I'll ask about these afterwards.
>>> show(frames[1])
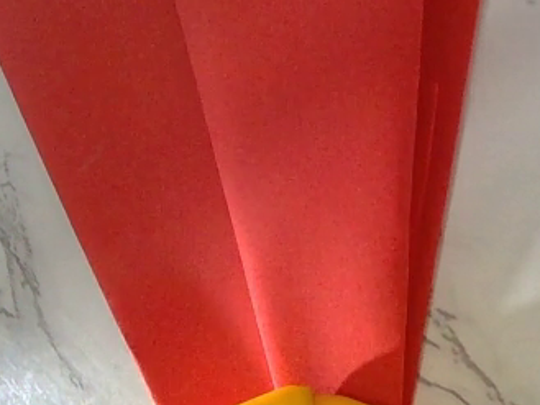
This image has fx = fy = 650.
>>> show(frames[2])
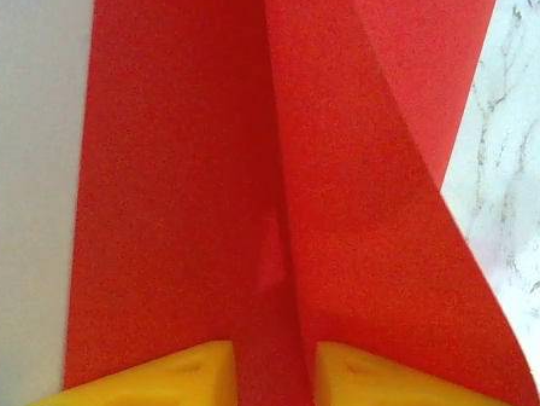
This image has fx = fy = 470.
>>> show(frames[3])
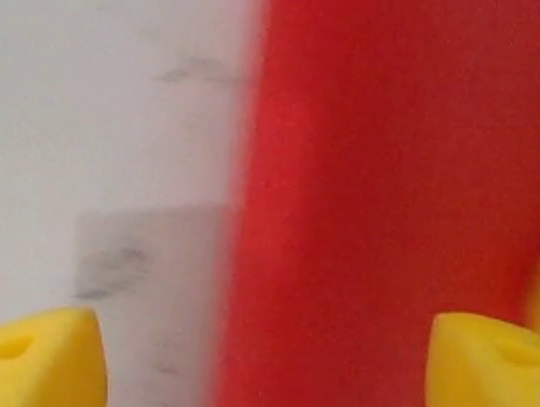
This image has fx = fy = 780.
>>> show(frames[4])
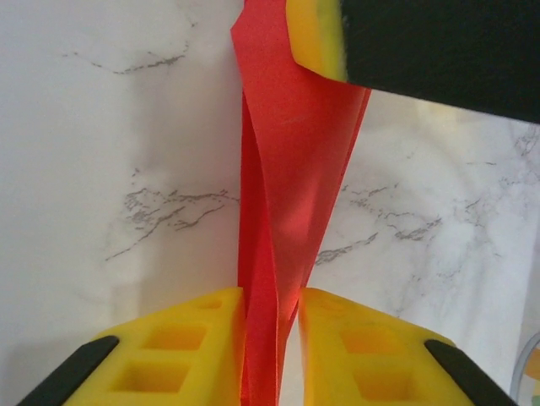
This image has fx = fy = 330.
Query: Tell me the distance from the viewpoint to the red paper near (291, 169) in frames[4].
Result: approximately 0.090 metres
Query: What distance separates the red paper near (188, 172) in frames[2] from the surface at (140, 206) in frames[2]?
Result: approximately 0.009 metres
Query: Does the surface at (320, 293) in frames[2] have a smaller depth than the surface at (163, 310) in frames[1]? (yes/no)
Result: yes
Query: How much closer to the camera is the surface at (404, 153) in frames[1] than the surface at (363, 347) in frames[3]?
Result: 0.066 metres
